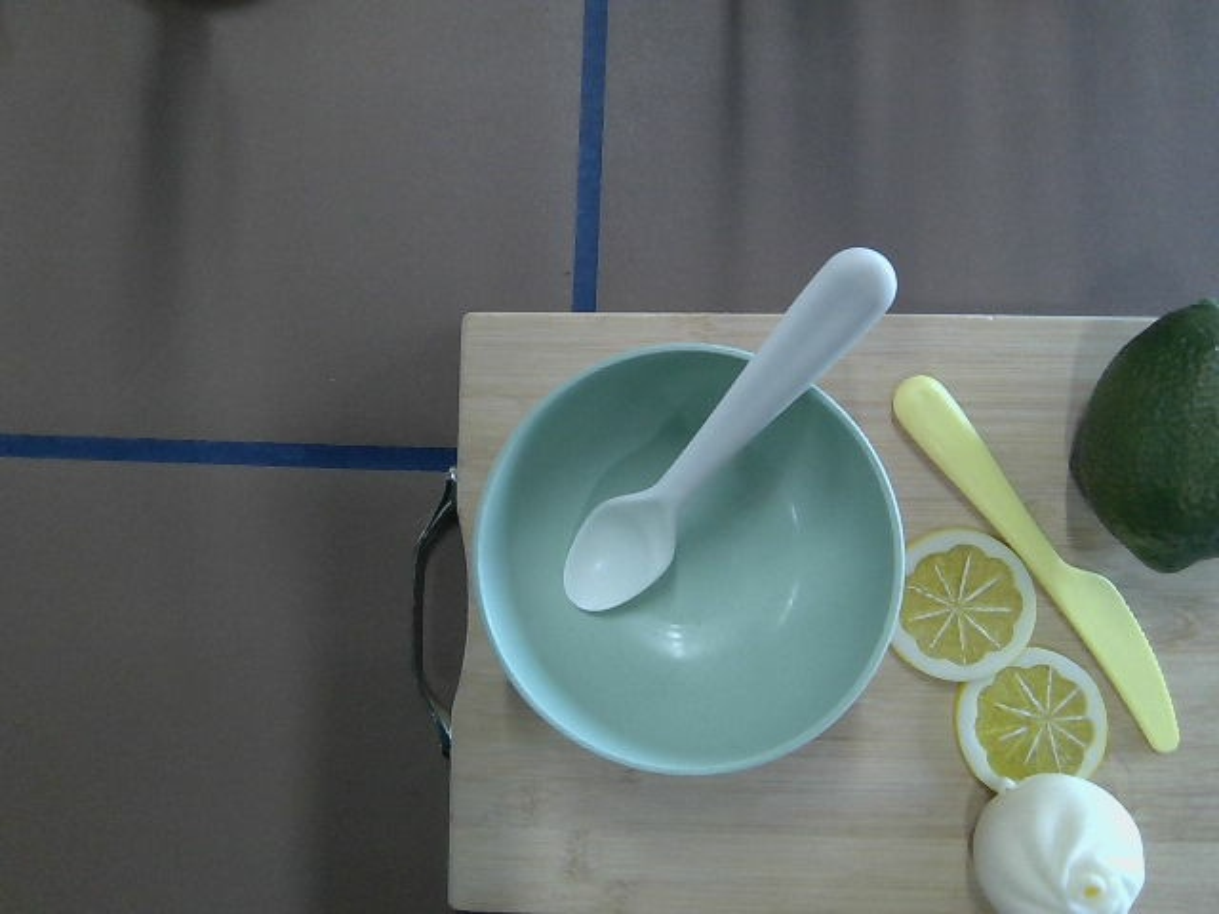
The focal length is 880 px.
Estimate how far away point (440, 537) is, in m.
0.367
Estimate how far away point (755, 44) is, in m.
0.369
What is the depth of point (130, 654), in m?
0.372
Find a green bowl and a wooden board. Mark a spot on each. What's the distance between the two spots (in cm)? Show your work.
Green bowl: pixel (759, 636), depth ≈ 31.9 cm
Wooden board: pixel (858, 823), depth ≈ 35.0 cm
Gap in the image plane ≈ 9.2 cm
Depth gap = 35.0 − 31.9 = 3.1 cm
Total distance = √(gap in the image plane² + depth gap²) = √(9.2² + 3.1²) = 9.7 cm
